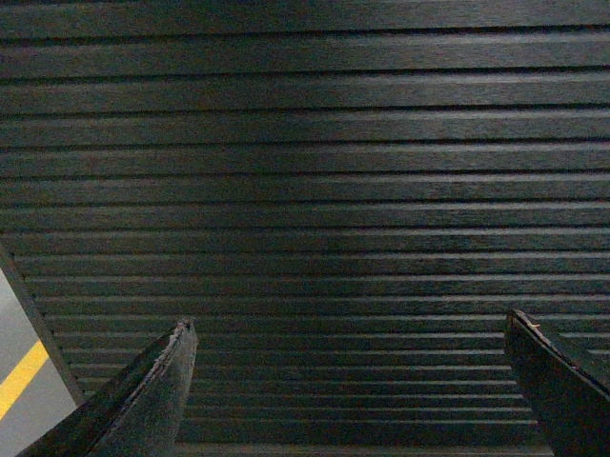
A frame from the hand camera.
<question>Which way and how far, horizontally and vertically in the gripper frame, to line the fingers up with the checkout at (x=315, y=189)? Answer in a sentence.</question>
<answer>It's 0.007 m left and 0.047 m down in the gripper's frame.</answer>
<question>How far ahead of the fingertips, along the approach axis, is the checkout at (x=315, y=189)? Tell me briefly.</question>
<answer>0.190 m in the pointing direction.</answer>
